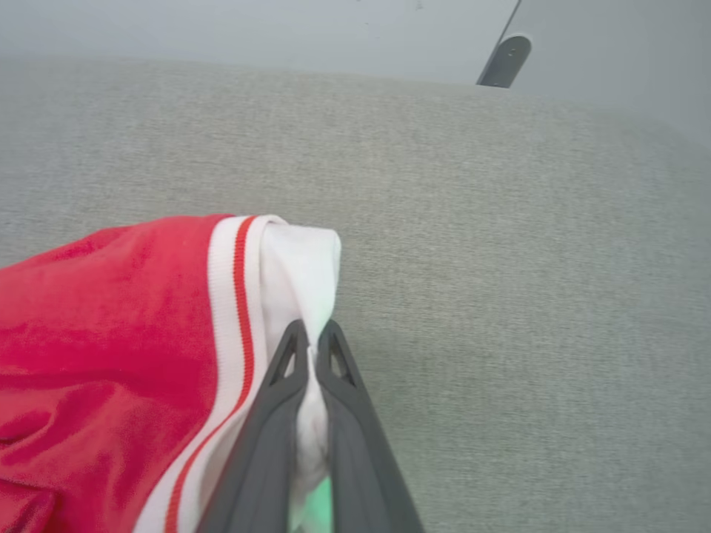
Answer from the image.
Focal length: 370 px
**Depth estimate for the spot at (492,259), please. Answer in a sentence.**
The estimated depth of the spot at (492,259) from the camera is 230 millimeters.

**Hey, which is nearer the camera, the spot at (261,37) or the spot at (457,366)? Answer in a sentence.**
Of the spot at (457,366) and the spot at (261,37), the one nearer the lens is the spot at (457,366).

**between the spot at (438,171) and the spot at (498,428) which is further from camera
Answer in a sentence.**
Given the spot at (438,171) and the spot at (498,428), the farther one from the lens is the spot at (438,171).

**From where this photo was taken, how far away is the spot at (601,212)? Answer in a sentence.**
The spot at (601,212) has a depth from the camera of 265 millimeters.

